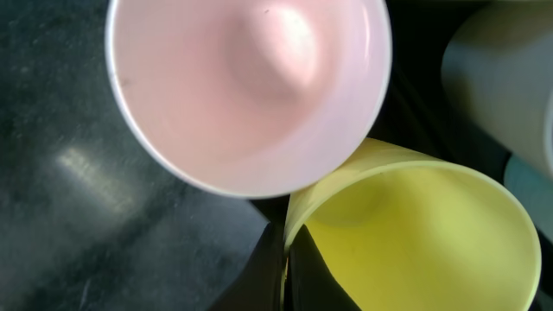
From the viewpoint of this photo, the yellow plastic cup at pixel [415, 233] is 12 cm away.
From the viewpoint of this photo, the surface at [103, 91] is 17 cm away.
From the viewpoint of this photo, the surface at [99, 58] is 16 cm away.
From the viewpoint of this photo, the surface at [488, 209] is 9 cm away.
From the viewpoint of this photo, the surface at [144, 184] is 19 cm away.
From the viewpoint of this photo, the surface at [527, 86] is 9 cm away.
